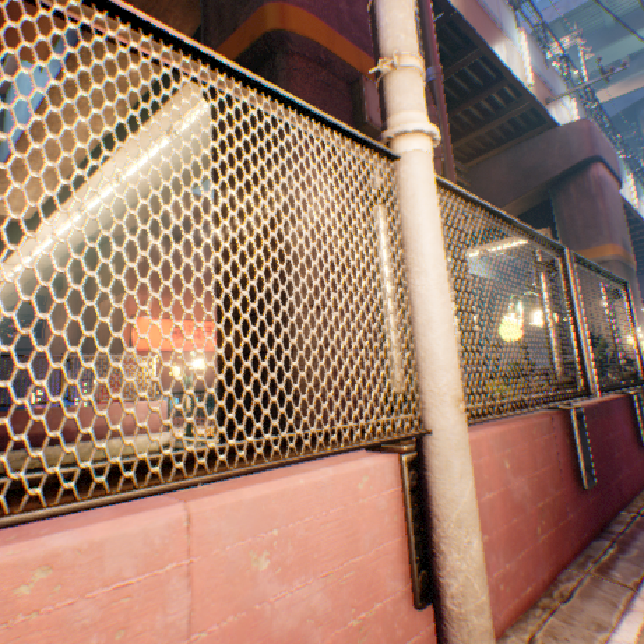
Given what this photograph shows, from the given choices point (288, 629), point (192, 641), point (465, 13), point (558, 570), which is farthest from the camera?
point (465, 13)

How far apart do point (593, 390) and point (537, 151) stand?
1445 cm

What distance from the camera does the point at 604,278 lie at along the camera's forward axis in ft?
15.6

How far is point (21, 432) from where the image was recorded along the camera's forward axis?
984 centimetres

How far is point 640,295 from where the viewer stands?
40.6m

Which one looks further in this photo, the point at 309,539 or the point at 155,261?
the point at 155,261

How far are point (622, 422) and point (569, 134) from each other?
13.2 m

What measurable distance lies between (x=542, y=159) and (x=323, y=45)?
527 inches

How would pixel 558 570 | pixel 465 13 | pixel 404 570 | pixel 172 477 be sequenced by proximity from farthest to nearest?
pixel 465 13 → pixel 558 570 → pixel 404 570 → pixel 172 477

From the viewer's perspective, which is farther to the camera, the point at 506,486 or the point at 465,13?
the point at 465,13

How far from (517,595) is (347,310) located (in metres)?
2.46

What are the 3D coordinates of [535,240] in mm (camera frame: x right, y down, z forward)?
(1529, -598, 3332)

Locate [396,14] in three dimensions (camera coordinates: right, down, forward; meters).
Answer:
(0.34, -1.44, 2.03)

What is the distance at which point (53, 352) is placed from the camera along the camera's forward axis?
2663 centimetres

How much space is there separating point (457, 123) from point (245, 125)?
12461 mm

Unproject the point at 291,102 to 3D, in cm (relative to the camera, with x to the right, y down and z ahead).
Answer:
(-11, -75, 147)

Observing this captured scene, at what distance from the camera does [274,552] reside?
4.69ft

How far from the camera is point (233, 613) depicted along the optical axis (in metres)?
1.30

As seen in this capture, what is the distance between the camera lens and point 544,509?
307 centimetres

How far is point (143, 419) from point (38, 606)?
1203cm

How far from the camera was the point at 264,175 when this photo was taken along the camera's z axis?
4317mm

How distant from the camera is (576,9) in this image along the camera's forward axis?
29.6 meters

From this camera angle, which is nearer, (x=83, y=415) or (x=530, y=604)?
(x=530, y=604)
